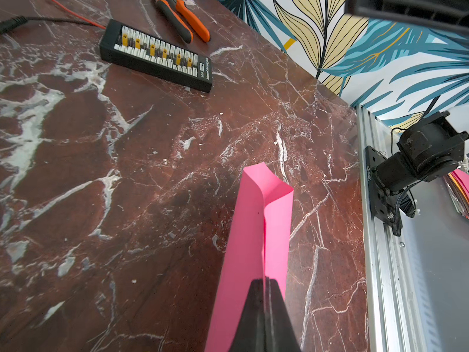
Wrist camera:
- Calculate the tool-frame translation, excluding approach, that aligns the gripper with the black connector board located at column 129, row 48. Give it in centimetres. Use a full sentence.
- The alignment correction needed for the black connector board located at column 129, row 48 in the gripper's frame is 18.1cm to the left and 11.1cm up.
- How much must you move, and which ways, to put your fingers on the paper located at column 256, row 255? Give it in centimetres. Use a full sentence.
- Along the gripper's own axes, the paper located at column 256, row 255 is offset from the fingertips by 0.3cm to the left, 0.5cm up and 1.3cm forward.
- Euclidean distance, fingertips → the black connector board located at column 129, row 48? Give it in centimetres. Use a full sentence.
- The straight-line distance between the gripper tips and the black connector board is 32.8cm.
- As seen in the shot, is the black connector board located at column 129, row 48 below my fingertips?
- No.
